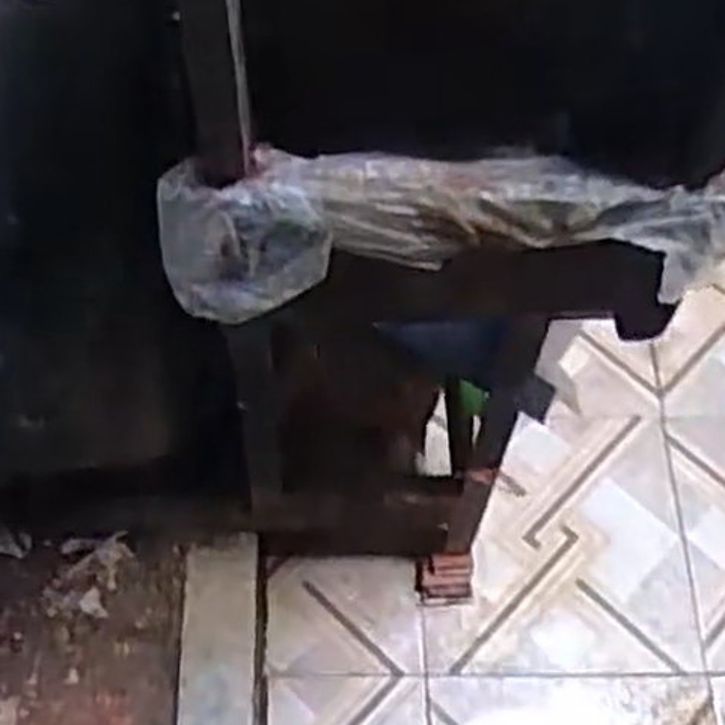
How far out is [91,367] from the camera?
1.00 m

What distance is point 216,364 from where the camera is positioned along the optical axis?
1.01m

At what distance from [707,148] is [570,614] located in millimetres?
944

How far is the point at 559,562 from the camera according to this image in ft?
5.09

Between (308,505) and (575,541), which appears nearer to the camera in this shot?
(308,505)

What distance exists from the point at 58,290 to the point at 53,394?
122mm

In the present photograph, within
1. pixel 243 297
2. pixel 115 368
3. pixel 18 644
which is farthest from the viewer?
pixel 18 644

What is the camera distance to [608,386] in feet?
5.51

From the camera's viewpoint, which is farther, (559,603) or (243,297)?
(559,603)

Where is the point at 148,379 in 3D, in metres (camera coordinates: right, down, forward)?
(-0.209, 0.016, 1.012)

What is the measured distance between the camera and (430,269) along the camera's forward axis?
786 mm

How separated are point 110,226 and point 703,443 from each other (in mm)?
1094

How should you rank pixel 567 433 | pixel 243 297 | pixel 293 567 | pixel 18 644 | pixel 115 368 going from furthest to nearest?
pixel 567 433 > pixel 293 567 > pixel 18 644 > pixel 115 368 > pixel 243 297

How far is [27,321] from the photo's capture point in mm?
964

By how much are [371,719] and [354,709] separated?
26 mm

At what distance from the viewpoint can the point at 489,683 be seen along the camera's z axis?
1465mm

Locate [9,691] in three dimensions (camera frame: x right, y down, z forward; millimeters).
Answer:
(-446, 415, 1301)

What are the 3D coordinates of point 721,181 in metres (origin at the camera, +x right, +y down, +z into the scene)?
(0.249, -0.126, 0.735)

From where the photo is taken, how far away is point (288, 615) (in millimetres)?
1472

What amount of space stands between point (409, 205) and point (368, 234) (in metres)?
0.04

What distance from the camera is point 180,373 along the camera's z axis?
3.307 ft

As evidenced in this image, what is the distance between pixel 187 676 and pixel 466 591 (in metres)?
0.41

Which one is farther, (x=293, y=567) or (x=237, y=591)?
(x=293, y=567)
